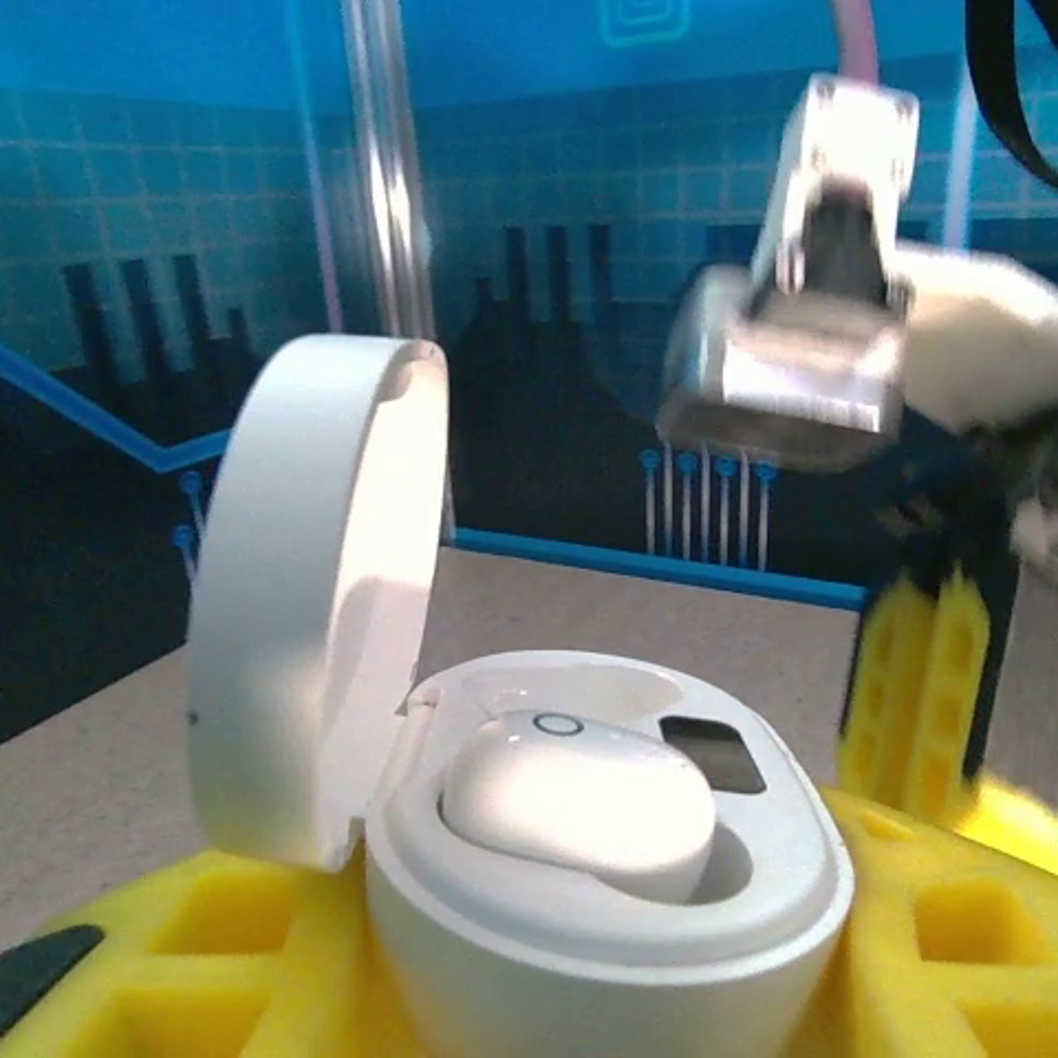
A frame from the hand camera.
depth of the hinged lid Looks like 59 millimetres.
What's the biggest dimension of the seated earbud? Roughly 23 millimetres at its longest.
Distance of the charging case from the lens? Roughly 60 millimetres.
